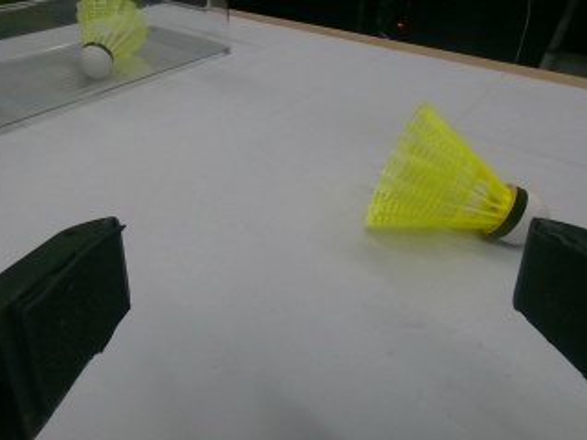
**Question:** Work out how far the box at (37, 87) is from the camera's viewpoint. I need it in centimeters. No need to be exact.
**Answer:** 31

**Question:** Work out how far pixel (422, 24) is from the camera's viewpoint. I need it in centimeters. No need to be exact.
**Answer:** 168

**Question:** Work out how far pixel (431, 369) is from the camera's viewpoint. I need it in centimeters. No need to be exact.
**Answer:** 15

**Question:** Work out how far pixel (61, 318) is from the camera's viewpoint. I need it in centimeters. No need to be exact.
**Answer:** 6

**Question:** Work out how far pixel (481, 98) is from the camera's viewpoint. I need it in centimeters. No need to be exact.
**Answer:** 34

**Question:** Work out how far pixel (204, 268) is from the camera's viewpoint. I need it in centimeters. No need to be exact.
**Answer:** 18

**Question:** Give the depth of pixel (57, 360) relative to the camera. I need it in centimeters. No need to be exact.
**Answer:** 6

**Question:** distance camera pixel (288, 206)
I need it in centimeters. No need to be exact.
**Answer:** 22

